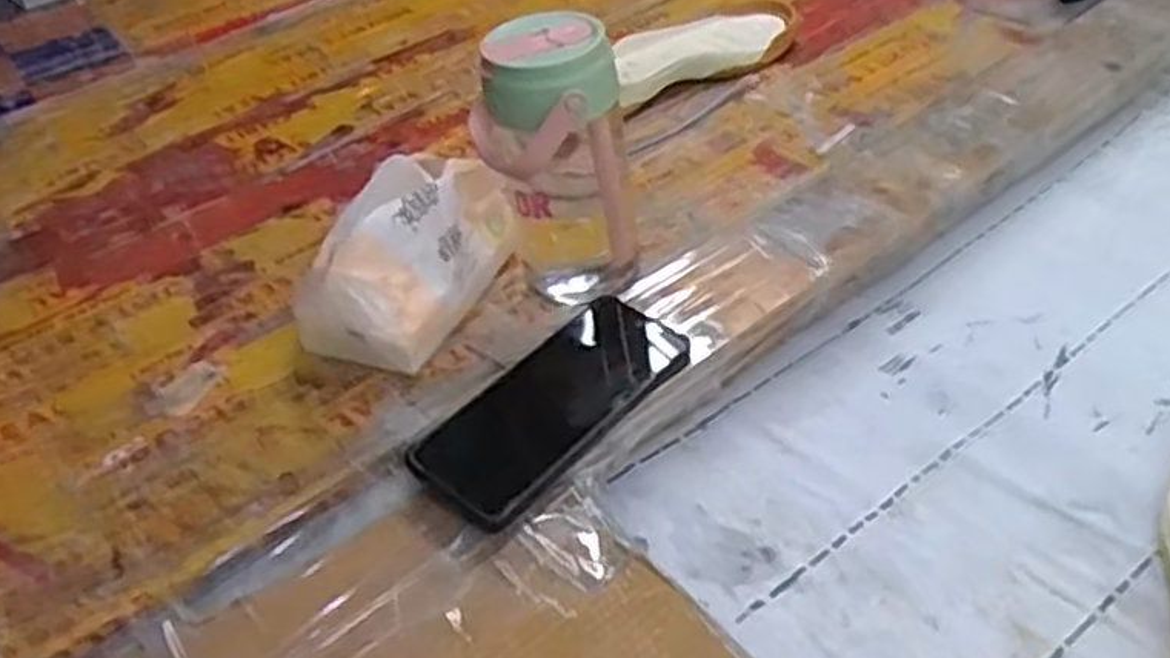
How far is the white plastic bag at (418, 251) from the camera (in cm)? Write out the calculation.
Edge pixels: (478, 161), (335, 359)
Real size across the view ≈ 16.3 cm
Size in the image = sqrt((478 - 335)^2 + (359 - 161)^2) = 244 px
Focal length ≈ 1050 px
Depth = focal length * real size / size in the image = 1050 * 16.3 / 244 = 70.1 cm
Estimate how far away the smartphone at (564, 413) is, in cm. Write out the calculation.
Edge pixels: (442, 502), (648, 316)
Real size across the view ≈ 16.4 cm
Size in the image = sqrt((648 - 442)^2 + (502 - 316)^2) = 278 px
Depth = focal length * real size / size in the image = 1050 * 16.4 / 278 = 61.9 cm
